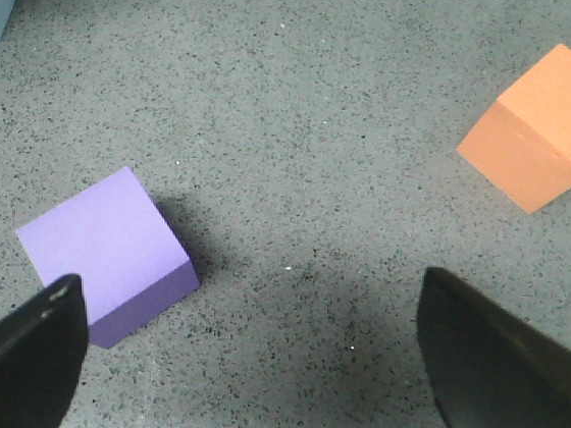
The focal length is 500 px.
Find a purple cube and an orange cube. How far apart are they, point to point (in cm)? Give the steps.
Purple cube: at (107, 234), depth ≈ 24.0 cm
Orange cube: at (524, 143), depth ≈ 27.8 cm
Offset in the image plane ≈ 22.3 cm
Depth offset = 27.8 − 24.0 = 3.8 cm
Straight-line distance = √(offset in the image plane² + depth offset²) = √(22.3² + 3.8²) = 22.6 cm
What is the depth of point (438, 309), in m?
0.106
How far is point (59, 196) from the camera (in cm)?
30.9
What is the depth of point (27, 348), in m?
0.088
